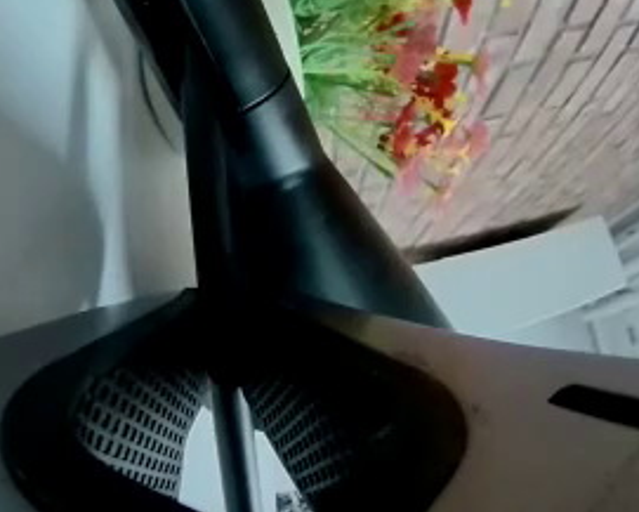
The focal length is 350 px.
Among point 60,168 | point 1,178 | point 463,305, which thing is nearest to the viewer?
point 1,178

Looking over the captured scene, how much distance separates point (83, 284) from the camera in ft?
0.298

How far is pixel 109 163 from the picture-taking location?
0.345ft

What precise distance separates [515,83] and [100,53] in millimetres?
535

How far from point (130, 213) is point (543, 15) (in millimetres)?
470

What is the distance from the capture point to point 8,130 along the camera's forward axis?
0.057 meters

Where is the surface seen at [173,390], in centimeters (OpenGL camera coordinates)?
(-3.8, -3.9, -9.8)

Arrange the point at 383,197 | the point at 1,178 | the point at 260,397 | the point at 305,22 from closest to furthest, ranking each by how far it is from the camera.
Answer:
1. the point at 1,178
2. the point at 260,397
3. the point at 305,22
4. the point at 383,197

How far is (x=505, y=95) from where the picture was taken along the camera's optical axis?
48.2 cm

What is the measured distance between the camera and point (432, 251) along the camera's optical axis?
1269 millimetres

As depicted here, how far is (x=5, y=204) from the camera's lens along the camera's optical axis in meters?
0.059

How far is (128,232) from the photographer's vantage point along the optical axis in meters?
0.121

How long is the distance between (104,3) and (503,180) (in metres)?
0.885

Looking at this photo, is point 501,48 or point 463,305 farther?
point 463,305

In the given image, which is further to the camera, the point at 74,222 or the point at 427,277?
the point at 427,277

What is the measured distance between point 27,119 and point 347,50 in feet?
0.485

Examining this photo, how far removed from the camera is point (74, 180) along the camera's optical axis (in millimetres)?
85

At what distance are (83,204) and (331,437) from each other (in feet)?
0.299

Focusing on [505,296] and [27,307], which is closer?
[27,307]

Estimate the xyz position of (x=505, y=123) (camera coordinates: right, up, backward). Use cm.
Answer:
(31.7, 19.4, -56.3)

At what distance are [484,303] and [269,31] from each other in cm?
120.1

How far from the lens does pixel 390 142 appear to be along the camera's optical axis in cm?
19.0

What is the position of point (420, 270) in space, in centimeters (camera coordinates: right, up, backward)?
(31.1, -5.0, -117.6)
